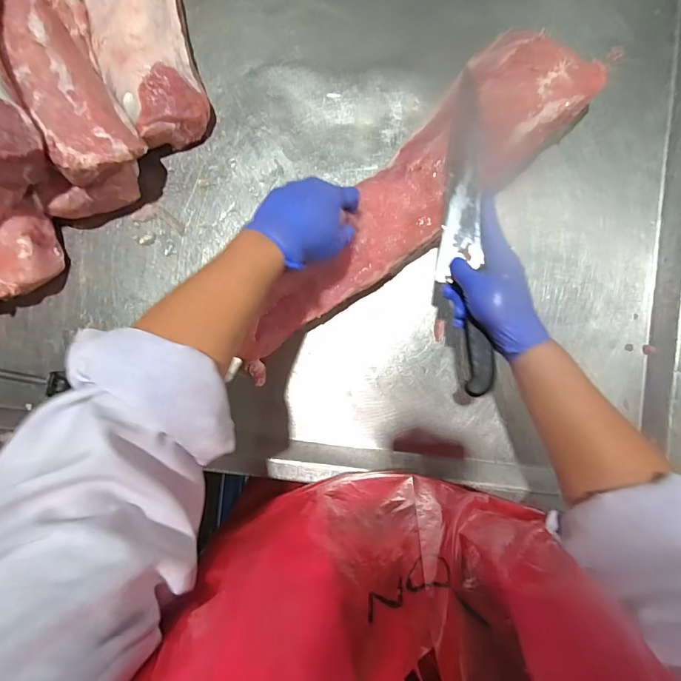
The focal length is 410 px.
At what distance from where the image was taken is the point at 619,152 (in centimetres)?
53.4

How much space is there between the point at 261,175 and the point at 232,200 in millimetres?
54

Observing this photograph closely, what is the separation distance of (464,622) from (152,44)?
687 millimetres

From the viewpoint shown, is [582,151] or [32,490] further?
[582,151]

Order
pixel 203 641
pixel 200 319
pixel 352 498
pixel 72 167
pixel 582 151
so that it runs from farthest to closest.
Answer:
pixel 582 151 → pixel 72 167 → pixel 352 498 → pixel 200 319 → pixel 203 641

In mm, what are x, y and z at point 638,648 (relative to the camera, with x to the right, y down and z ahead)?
(158, 163, 220)

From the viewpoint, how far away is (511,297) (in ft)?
1.355

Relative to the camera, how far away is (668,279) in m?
0.519

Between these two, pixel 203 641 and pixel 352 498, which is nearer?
pixel 203 641

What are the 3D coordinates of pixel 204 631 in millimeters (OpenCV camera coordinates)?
(-76, 163, 232)

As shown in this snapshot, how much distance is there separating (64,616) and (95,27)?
0.668 m

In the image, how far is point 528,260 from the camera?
1.812 ft

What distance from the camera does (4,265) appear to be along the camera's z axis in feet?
1.783

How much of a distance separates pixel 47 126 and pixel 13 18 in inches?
5.34

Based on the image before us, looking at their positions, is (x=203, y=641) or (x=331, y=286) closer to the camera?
(x=203, y=641)

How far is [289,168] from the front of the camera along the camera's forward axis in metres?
0.577

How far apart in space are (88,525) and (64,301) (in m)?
0.482

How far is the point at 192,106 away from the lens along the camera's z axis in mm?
541

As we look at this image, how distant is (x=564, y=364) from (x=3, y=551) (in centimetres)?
42.4

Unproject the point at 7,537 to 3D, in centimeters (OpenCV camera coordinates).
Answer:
(-17.2, 10.2, 21.4)

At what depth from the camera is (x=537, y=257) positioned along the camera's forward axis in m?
0.550

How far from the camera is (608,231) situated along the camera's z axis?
0.538 metres

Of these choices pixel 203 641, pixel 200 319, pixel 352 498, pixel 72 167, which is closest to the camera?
pixel 203 641
